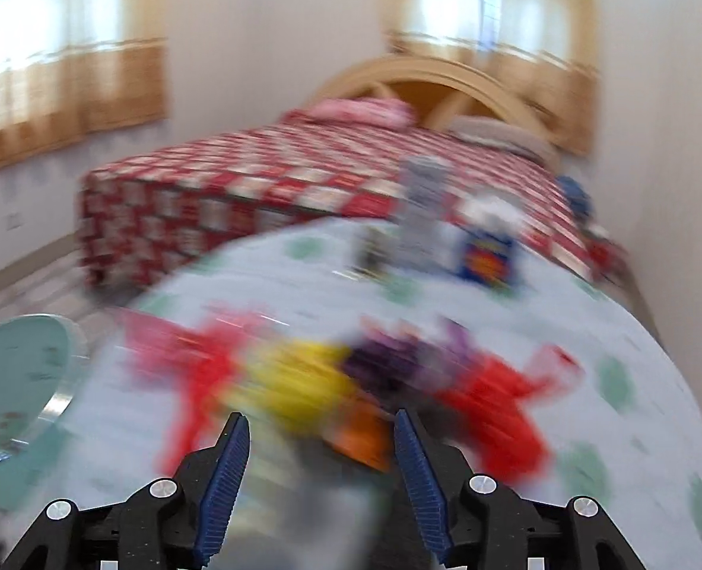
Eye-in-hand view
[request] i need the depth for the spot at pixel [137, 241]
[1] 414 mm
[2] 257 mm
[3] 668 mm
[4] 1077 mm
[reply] [4]
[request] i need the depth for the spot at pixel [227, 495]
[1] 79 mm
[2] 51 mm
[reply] [1]
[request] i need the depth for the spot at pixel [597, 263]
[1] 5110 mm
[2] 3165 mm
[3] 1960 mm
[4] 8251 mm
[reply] [3]
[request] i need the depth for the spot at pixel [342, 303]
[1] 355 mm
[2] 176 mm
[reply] [1]
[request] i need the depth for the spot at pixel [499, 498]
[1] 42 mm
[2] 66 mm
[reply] [2]
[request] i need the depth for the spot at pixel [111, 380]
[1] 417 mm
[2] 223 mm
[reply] [2]
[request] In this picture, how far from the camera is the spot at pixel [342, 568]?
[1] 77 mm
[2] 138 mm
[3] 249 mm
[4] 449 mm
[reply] [2]
